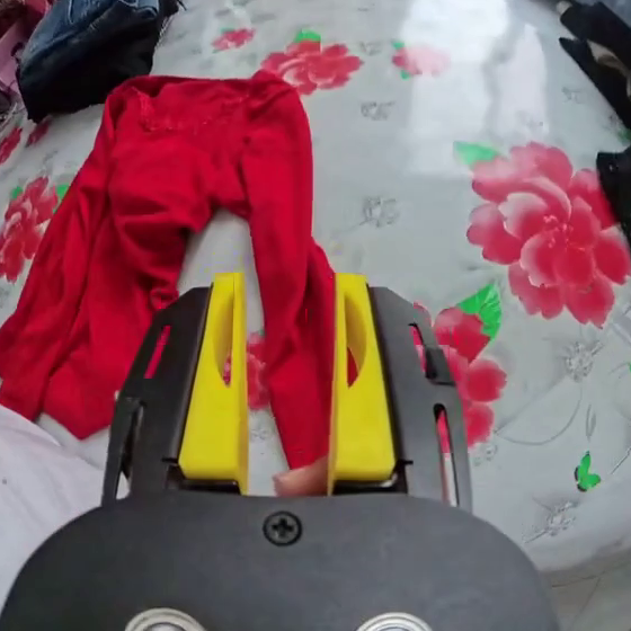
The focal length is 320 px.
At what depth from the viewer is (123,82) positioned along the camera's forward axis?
38.9 centimetres

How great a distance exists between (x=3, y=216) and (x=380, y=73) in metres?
0.752

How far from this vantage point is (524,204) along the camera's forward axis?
28.9cm

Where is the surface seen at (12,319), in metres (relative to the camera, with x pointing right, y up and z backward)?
(-0.442, -0.019, -0.330)

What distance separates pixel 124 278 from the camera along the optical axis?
0.326 meters

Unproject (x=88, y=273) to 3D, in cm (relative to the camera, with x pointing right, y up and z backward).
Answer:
(-29.0, 4.9, -33.6)

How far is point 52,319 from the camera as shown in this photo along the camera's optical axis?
0.320 meters

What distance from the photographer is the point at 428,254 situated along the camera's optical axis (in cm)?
29.4

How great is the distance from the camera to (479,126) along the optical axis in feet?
1.037

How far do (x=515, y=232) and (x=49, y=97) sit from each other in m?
0.848

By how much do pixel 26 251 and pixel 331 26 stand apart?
2.154 ft

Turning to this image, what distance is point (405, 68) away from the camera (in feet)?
1.151

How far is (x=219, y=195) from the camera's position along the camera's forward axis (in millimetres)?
330

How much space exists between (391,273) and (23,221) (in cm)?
62.9

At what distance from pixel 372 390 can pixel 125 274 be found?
1.144 ft

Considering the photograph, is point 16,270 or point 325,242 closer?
point 325,242

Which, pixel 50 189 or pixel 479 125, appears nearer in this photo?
pixel 479 125

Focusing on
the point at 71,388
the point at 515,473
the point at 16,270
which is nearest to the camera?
the point at 515,473

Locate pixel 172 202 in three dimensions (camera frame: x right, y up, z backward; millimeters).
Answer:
(-159, 127, -317)

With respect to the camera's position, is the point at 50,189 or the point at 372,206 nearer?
the point at 372,206

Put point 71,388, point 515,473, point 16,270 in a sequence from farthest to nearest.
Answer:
point 16,270 → point 71,388 → point 515,473

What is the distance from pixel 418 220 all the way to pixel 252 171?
18.9 cm

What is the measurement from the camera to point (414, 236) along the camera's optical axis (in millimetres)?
300
